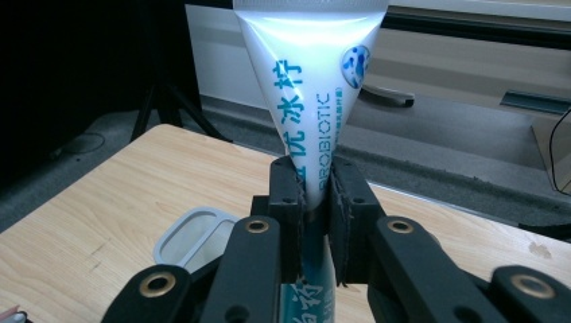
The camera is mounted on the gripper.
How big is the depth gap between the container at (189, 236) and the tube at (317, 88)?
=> ~23.0cm
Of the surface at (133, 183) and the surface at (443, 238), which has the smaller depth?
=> The surface at (443, 238)
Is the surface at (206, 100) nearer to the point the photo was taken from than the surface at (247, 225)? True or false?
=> False
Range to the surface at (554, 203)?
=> ~123.9cm
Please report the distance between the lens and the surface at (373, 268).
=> ~7.4cm
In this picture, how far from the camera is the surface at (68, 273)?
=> ~37.1cm
